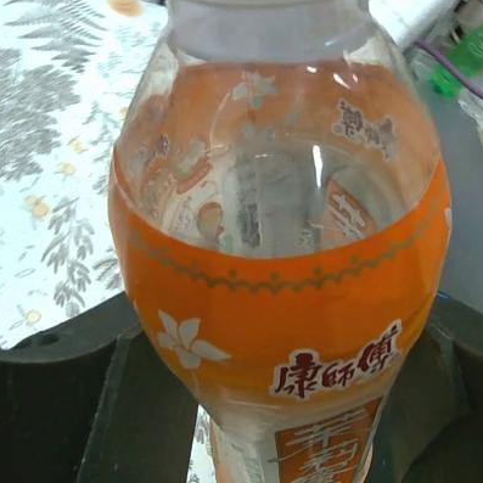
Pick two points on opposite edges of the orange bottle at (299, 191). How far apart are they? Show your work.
Physical span ≈ 5.4 cm
Edge pixels: (110, 191), (448, 191)
Span in pixels = 448 − 110 = 338 px
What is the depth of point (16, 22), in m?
0.476
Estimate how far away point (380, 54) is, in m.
0.073
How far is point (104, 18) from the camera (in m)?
0.537
